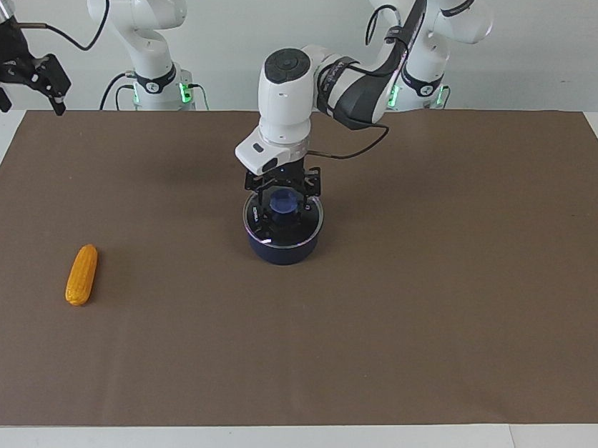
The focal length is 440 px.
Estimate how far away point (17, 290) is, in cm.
92.1
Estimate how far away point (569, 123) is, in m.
1.23
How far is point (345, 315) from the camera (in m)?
0.90
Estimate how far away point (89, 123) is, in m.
1.21
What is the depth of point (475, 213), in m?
1.04
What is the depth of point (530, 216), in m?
1.04
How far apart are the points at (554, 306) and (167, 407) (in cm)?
80.0
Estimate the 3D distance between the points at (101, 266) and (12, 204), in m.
0.30
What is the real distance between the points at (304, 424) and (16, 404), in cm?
52.0
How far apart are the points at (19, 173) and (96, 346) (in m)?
0.52
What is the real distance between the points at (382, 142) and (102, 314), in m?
0.80
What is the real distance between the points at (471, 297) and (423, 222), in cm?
19.7
